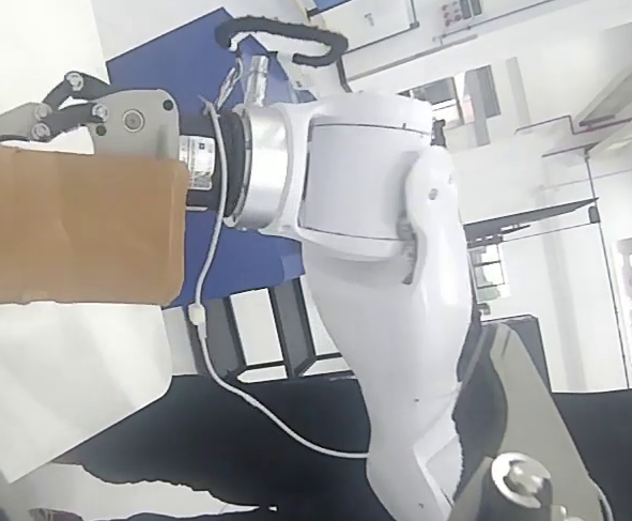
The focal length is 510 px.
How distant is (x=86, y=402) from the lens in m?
0.497

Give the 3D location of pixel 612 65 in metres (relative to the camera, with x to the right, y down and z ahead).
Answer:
(3.437, -2.259, 6.629)

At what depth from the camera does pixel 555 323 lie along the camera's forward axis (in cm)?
605.2

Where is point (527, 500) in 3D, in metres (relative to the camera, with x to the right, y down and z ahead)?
(0.033, 0.038, 0.083)

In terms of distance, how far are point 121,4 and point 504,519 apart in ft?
8.149

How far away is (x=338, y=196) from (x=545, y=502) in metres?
0.237

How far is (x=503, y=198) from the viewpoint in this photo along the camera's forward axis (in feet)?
22.679

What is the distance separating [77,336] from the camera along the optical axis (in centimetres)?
50.7

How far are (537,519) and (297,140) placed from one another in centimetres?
25.6

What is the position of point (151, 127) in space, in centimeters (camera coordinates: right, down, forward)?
(-9.1, -7.4, 28.3)

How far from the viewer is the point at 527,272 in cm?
614.5

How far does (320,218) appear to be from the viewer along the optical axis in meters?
0.313

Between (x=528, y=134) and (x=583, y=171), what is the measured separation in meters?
0.791

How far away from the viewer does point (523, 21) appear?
5555mm

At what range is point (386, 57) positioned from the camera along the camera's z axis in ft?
20.120

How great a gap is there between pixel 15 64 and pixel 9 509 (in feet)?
1.878

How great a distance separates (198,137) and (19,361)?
290 mm

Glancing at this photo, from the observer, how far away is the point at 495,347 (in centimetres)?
12.0
